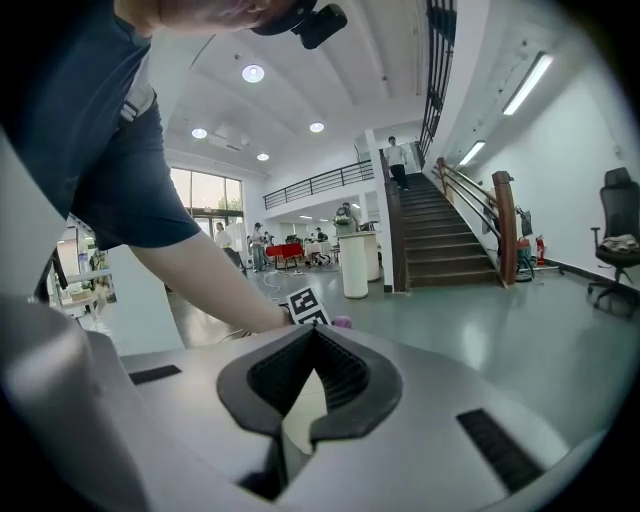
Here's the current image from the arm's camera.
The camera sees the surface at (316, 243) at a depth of 4.44 m.
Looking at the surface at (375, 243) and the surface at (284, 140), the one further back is the surface at (284, 140).
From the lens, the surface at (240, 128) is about 4.31 m away.
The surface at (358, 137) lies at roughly 5.42 m from the camera.
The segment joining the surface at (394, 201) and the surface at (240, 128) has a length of 6.18 m.
